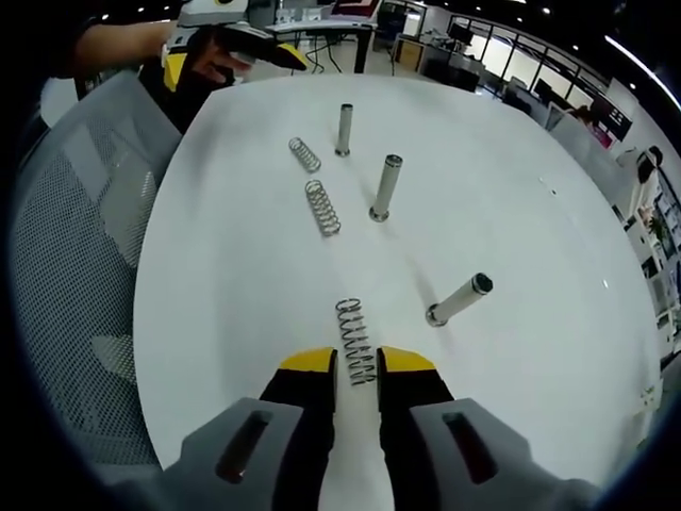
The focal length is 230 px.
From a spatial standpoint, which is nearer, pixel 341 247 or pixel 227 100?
pixel 341 247

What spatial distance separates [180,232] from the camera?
0.157 metres

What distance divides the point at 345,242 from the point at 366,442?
137mm

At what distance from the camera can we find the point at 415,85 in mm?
459

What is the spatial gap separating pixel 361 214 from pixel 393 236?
0.032m

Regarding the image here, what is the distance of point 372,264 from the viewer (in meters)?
0.159

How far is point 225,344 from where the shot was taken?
0.384 feet

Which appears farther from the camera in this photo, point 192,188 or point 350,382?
point 192,188

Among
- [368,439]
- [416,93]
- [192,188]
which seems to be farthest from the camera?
[416,93]

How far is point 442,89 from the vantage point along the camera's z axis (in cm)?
48.6

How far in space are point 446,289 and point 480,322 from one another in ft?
0.123

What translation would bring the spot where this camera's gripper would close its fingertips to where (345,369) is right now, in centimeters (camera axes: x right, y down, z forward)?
(-0.7, 0.6, -0.7)

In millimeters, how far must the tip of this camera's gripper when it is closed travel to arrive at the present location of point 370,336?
15

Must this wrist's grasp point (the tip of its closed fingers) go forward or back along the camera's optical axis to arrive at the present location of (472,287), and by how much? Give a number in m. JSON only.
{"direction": "back", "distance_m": 0.027}

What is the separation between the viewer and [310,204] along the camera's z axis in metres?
0.184

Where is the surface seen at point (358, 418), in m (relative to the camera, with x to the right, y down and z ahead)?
(0.005, 0.094, 0.103)

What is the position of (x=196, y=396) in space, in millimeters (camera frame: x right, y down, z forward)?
(-96, 89, 95)

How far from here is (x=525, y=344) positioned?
131 millimetres

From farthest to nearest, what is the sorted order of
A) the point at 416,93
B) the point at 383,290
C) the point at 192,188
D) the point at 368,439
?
the point at 416,93, the point at 192,188, the point at 383,290, the point at 368,439

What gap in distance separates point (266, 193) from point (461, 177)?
215mm

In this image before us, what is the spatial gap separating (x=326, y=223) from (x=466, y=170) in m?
0.198

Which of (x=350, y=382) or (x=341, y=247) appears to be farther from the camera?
(x=341, y=247)

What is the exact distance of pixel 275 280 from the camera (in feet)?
0.475

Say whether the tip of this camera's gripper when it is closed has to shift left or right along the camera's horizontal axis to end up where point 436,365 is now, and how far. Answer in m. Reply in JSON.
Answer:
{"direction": "right", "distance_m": 0.051}

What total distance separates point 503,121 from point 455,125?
294mm

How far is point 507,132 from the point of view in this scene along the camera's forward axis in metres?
0.388

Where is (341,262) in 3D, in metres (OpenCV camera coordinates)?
(-0.006, 0.006, 0.157)
